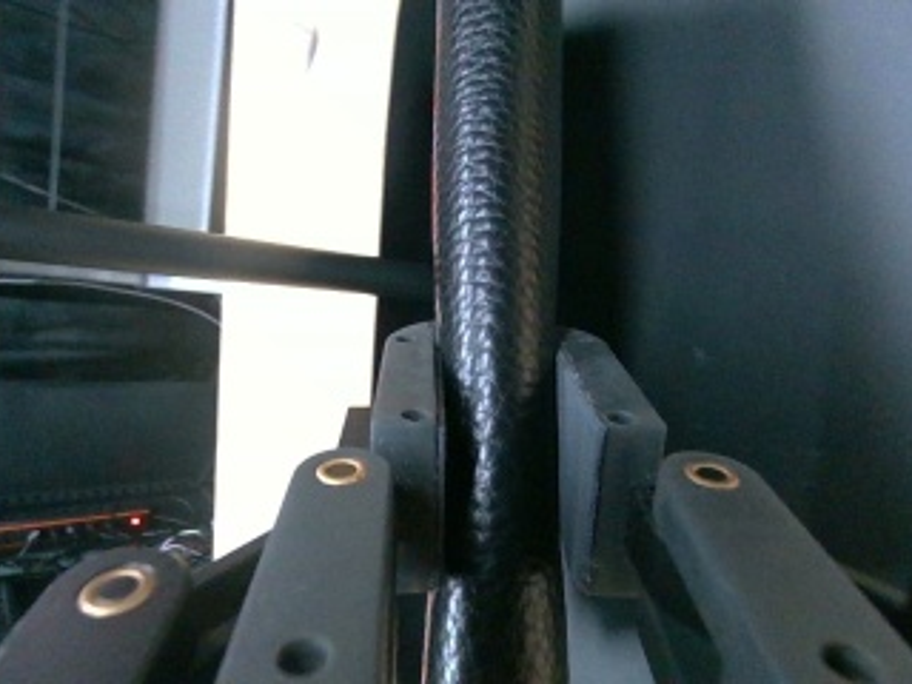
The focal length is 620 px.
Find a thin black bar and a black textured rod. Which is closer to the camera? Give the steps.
Thin black bar: pixel (109, 246), depth ≈ 13.9 cm
Black textured rod: pixel (497, 215), depth ≈ 10.0 cm
Depths: 10.0 < 13.9
Closer to the camera: black textured rod
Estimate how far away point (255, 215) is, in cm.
35.0
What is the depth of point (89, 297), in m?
1.52
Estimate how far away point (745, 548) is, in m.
0.06
